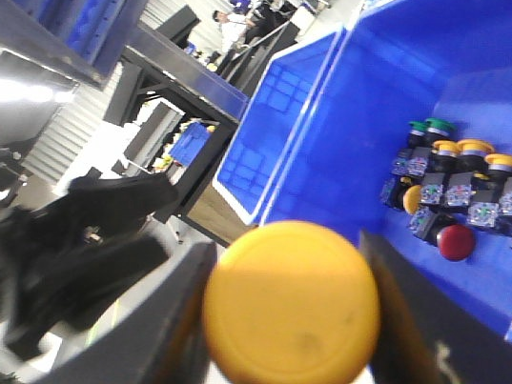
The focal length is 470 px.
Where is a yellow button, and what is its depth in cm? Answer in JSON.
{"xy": [292, 312], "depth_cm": 9.5}
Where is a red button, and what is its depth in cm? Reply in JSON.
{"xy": [457, 238], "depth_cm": 47.6}
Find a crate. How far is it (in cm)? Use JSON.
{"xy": [247, 173], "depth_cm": 111.1}
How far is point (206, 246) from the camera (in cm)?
10.8
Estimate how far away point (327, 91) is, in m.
0.619
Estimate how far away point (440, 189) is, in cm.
52.9
